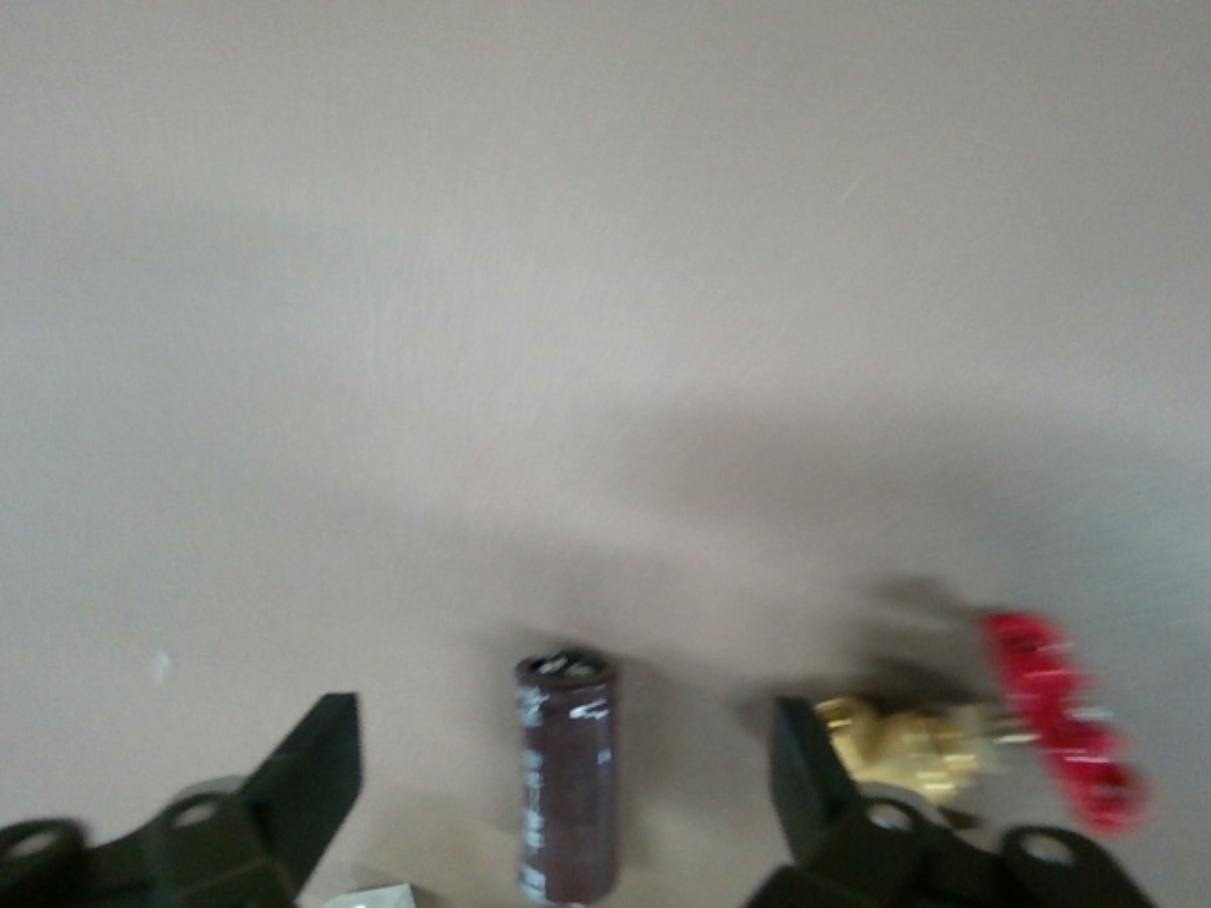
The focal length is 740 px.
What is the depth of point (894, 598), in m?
0.200
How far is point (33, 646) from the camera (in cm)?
24.9
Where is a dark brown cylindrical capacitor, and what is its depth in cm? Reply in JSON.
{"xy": [570, 685], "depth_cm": 19.4}
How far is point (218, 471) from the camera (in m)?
0.233
